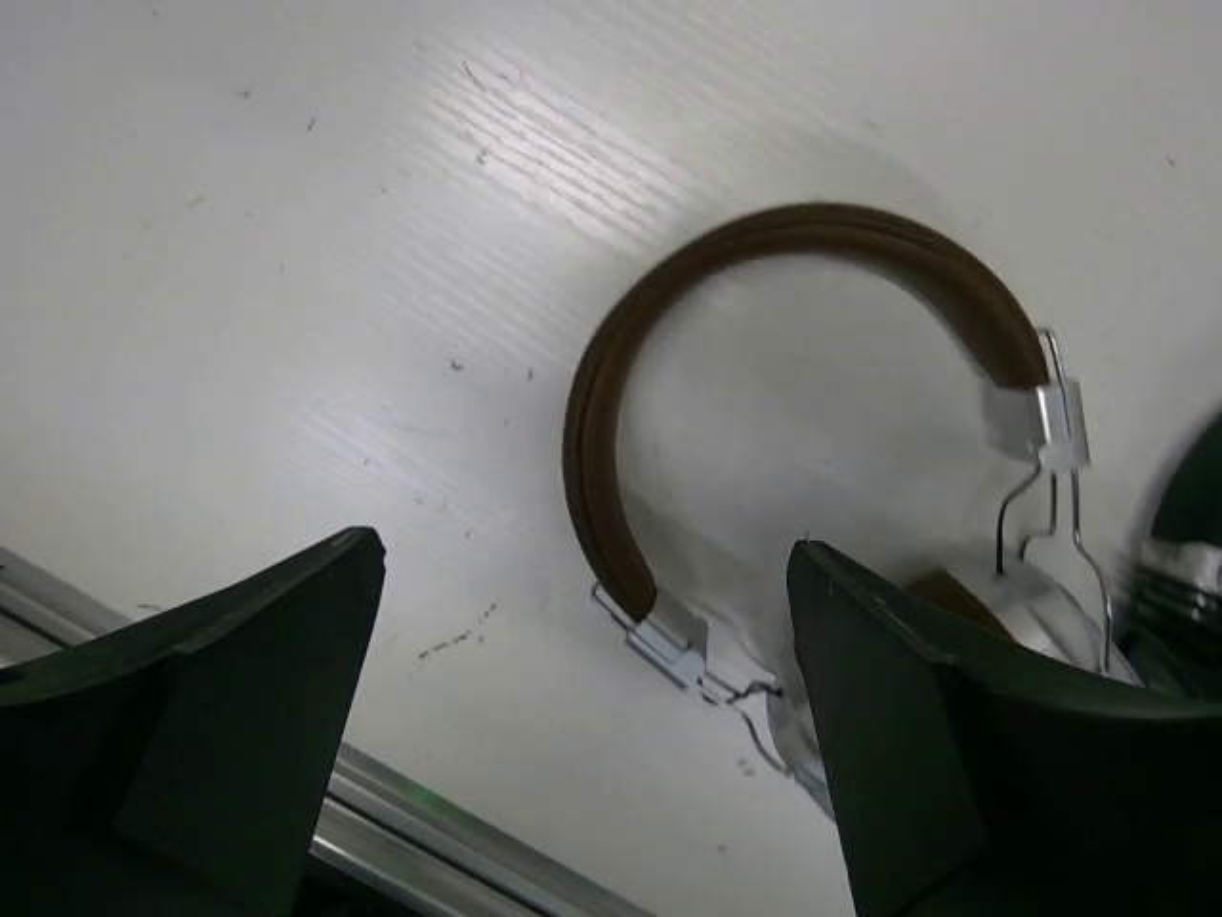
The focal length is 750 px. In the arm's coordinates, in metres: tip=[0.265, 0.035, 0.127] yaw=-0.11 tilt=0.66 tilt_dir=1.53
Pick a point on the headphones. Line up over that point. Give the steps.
Headphones: at (1003, 593)
Going straight down, the gripper lands at: (606, 457)
Gap right in the image ≈ 0.119 m
Gap up in the image ≈ -0.035 m
Image right, in the arm's axes = (cos(yaw), sin(yaw)) = (cos(-0.11), sin(-0.11)) = (0.994, -0.110)
Image up, in the arm's axes = (-sin(yaw), cos(yaw)) = (0.110, 0.994)
Move = gap right × image right + gap up × image up = 0.119 × (0.994, -0.110) + (-0.035) × (0.110, 0.994) = (0.114, -0.048) m
New position = tip + move = (0.265, 0.035) + (0.114, -0.048) = (0.379, -0.013) m
Length of the move = √(0.114² + (-0.048)²) = 0.124 m
Lined up already (within 0.02 m)? 0.124 ≥ 0.02, so no
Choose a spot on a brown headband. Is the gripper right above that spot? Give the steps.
Brown headband: at (898, 247)
Going straight down, the gripper lands at: (606, 457)
Gap right in the image ≈ 0.083 m
Gap up in the image ≈ 0.063 m
Image right, in the arm's axes = (cos(yaw), sin(yaw)) = (cos(-0.11), sin(-0.11)) = (0.994, -0.110)
Image up, in the arm's axes = (-sin(yaw), cos(yaw)) = (0.110, 0.994)
Move = gap right × image right + gap up × image up = 0.083 × (0.994, -0.110) + 0.063 × (0.110, 0.994) = (0.089, 0.053) m
New position = tip + move = (0.265, 0.035) + (0.089, 0.053) = (0.354, 0.088) m
Length of the move = √(0.089² + 0.053²) = 0.104 m
Lined up (within 0.02 m)? 0.104 ≥ 0.02, so no
